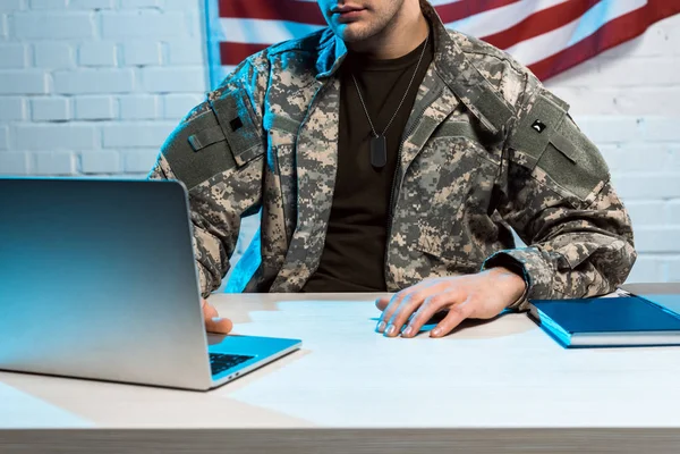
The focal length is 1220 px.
Depth reading at the laptop keyboard? A rough figure will do. Reply in plain English.
The depth is 1.6 meters.
So how far is the laptop keyboard at (224, 361) from the dog tag chain at (381, 137)? A rough figure will do. Reply in plain English.
About 0.8 meters.
What's the range from the camera to point (1, 25)? A rough figure will do. Reply in plain English.
Approximately 3.2 meters.
What distance separates the black t-shirt from the camera? A rough figure will do. Reply in plain English.
Around 2.3 meters.
Please tell me the depth of the dog tag chain as seen from the camera. A rough figure will do. Reply in plain English.
About 2.3 meters.
